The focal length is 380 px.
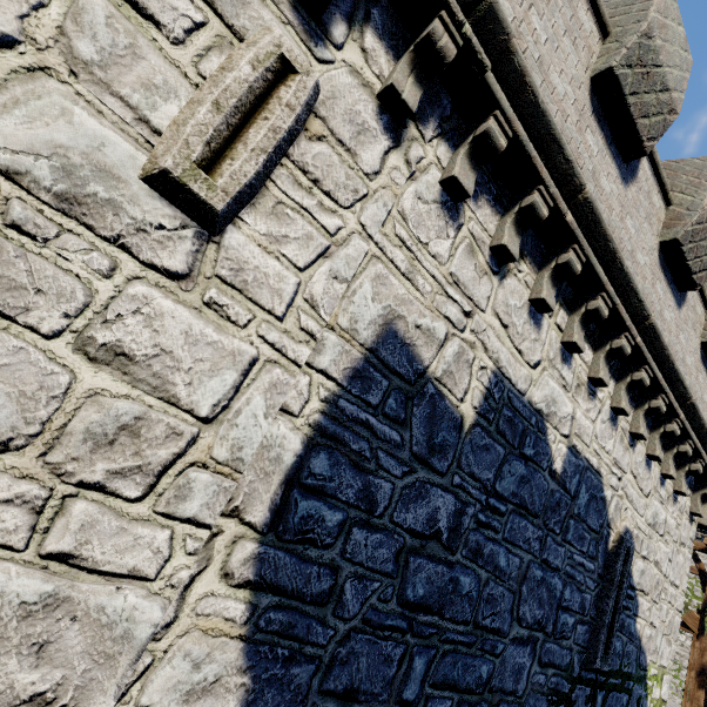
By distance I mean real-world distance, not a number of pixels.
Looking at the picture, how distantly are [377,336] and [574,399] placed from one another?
3892 mm

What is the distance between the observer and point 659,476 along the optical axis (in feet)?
25.5

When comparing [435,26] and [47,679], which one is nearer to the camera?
[47,679]

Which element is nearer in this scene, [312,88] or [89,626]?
[89,626]

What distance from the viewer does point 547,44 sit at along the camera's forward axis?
4.14m

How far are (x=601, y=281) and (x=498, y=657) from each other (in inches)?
198

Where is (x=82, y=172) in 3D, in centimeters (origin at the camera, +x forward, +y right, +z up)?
(215, -153, 103)

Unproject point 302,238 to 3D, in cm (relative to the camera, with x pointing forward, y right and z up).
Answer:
(295, -40, 89)

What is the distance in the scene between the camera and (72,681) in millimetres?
2122

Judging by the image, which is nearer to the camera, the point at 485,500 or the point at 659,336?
the point at 485,500

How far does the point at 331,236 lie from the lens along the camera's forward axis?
3.10 meters

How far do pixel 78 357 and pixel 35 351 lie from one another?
0.61 ft

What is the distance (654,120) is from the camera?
499cm

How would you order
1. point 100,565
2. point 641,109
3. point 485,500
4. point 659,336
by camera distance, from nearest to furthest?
point 100,565 < point 485,500 < point 641,109 < point 659,336

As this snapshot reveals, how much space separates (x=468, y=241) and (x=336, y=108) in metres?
1.91

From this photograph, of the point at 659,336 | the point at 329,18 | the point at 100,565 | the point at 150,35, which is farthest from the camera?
the point at 659,336

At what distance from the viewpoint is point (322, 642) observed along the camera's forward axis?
3.11m

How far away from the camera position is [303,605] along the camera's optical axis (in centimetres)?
300

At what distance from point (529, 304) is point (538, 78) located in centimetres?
247

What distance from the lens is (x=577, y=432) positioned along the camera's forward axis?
567 centimetres

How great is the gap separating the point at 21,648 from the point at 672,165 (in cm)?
1024

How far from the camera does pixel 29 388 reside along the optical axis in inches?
79.5

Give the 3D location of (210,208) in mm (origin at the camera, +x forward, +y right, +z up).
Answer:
(2442, -920, 935)
